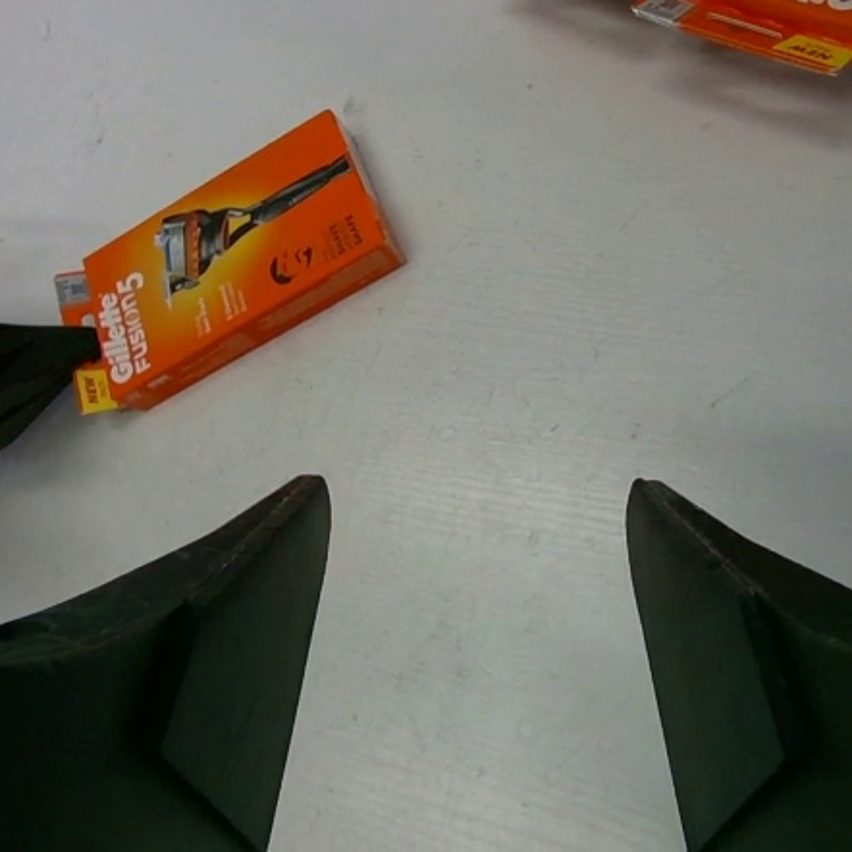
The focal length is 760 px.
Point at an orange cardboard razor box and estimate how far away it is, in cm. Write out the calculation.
Location: (282, 236)
Edges: (98, 338), (367, 186)
Apparent size = sqrt((367 - 98)**2 + (338 - 186)**2) = 309 px
Physical size ~ 17.5 cm
Depth = focal length * physical size / apparent size = 760 * 17.5 / 309 = 43.0 cm
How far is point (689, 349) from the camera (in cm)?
34.1
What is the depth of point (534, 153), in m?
0.398
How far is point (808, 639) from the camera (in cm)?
6.8
